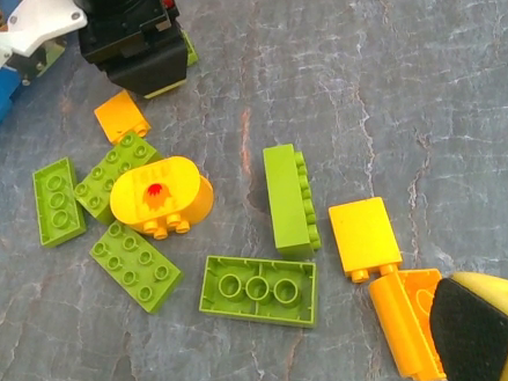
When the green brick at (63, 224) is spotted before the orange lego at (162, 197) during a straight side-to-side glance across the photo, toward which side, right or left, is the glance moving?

right

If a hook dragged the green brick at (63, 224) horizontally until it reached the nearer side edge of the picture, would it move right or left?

left

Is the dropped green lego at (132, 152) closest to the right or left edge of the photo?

left

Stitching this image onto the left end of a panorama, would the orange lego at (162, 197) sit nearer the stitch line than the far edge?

no

